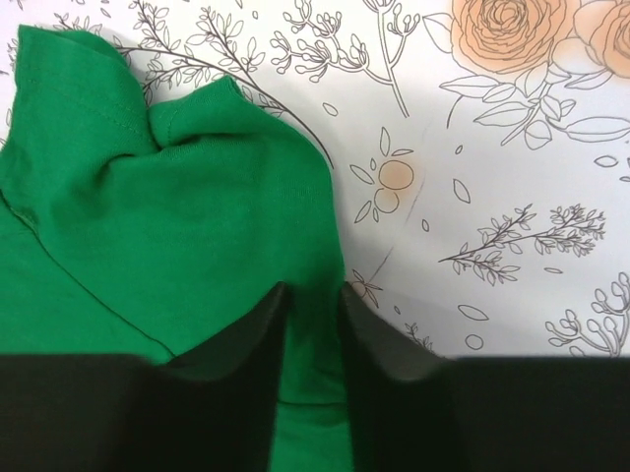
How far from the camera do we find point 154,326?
172 millimetres

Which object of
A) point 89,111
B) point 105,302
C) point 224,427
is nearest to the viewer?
point 224,427

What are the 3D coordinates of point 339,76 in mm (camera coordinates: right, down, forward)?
(9, -62, 145)

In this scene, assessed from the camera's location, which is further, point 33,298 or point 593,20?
point 33,298

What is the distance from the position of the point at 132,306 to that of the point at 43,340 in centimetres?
5.7

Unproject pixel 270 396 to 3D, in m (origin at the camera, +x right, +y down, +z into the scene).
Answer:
(-0.012, 0.040, 0.099)

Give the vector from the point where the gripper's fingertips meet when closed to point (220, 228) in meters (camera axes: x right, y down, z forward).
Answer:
(-0.037, -0.024, 0.006)

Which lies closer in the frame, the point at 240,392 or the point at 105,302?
the point at 240,392

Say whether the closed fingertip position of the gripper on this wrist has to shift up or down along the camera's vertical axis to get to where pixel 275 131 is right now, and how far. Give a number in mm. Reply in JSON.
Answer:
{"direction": "up", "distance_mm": 60}

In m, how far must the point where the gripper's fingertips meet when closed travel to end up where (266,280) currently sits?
0.020

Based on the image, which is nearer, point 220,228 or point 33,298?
point 220,228

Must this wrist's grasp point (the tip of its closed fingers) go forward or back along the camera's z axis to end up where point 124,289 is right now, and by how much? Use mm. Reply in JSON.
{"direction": "forward", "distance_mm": 22}

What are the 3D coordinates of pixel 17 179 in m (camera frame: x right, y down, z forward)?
(-0.137, -0.028, 0.175)

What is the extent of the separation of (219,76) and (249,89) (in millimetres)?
14

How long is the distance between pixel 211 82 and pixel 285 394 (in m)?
0.130

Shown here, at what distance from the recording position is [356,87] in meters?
0.144

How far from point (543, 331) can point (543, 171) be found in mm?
57

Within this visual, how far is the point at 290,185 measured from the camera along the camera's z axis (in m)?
0.147

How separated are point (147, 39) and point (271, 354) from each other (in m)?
0.142

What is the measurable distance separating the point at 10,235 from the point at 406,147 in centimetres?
18.6

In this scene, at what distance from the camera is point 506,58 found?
0.132 metres

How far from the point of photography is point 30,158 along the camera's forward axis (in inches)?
6.74

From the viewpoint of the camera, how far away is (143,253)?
0.540ft

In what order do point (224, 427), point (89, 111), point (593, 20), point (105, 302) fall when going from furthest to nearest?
point (105, 302)
point (89, 111)
point (593, 20)
point (224, 427)

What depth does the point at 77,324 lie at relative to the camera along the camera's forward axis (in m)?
0.181

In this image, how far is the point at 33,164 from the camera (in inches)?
6.69

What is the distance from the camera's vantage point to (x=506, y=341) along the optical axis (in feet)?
0.465
